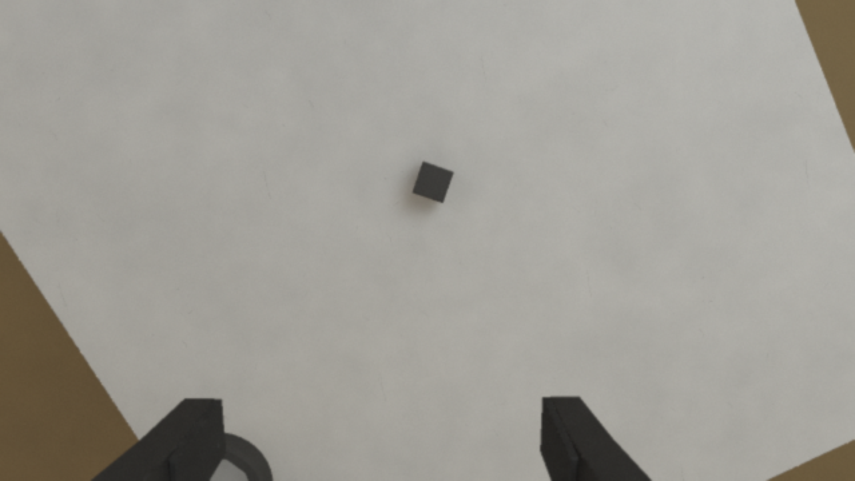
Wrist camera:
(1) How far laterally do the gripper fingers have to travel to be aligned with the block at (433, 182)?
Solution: The arm's lateral step to align the jaws with the block at (433, 182) is 19 millimeters to the right.
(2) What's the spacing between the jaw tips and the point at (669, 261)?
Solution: The separation between the fingertips and the point at (669, 261) measures 365 millimeters.
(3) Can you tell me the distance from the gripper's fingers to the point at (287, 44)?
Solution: From the fingertips, the distance to the point at (287, 44) comes to 345 millimeters.
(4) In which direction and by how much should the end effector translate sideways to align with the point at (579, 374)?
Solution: Measured left/right from the fingertips, the point at (579, 374) sits 139 millimeters to the right.
